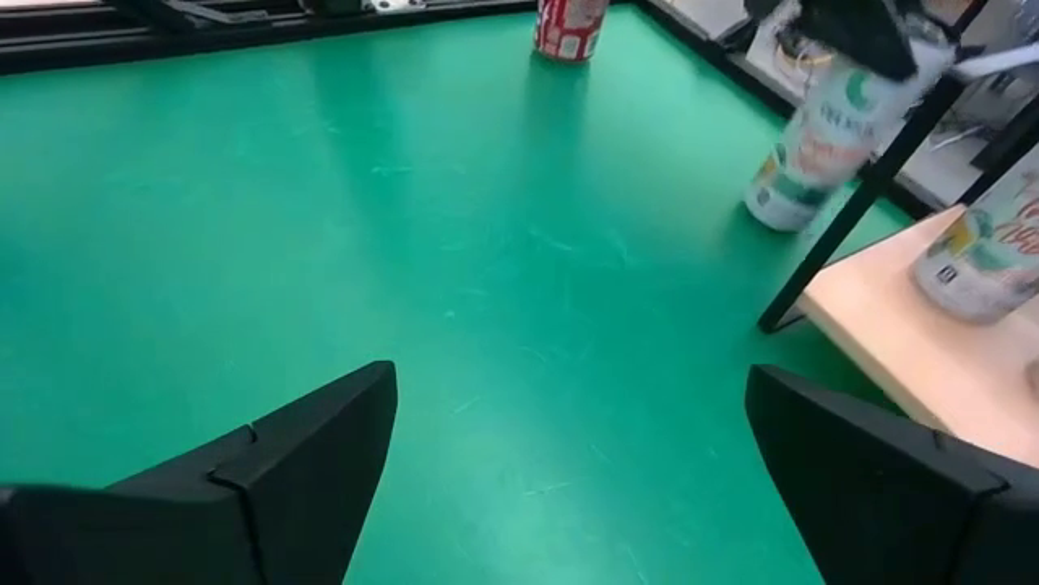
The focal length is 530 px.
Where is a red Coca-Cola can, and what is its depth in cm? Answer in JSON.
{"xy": [569, 26], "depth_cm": 49.7}
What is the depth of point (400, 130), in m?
0.429
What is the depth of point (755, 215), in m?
0.421
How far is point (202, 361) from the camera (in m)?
0.279
